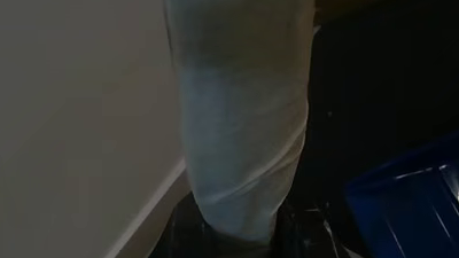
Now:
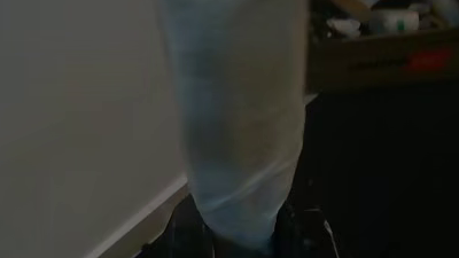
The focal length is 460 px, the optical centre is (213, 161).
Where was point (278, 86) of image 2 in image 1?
on the gripper
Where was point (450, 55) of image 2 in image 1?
out of view
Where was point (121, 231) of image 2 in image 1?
[153, 200]
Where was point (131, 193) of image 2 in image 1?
[153, 161]
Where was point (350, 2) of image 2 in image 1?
out of view
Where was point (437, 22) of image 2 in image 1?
out of view
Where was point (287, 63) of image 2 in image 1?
on the gripper
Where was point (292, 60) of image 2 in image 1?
on the gripper
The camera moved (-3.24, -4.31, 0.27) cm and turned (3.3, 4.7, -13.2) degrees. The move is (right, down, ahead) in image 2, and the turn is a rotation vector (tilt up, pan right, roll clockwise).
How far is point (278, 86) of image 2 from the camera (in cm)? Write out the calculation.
Match in image 1: it moves with the camera, so can't triangulate
Estimated depth ≈ 6.6 cm
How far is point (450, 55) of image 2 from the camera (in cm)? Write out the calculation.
Match in image 1: out of view, so can't triangulate
Estimated depth ≈ 108.0 cm
